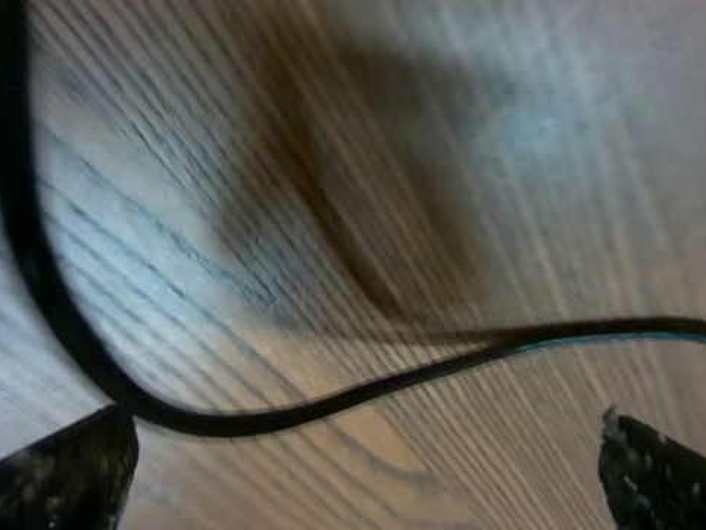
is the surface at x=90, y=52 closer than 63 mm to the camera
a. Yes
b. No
b.
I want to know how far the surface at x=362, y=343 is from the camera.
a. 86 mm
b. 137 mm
b.
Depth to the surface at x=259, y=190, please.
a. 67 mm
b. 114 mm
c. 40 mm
b.
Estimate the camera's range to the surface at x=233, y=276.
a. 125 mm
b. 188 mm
a.
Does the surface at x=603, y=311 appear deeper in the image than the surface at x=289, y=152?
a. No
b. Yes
b.
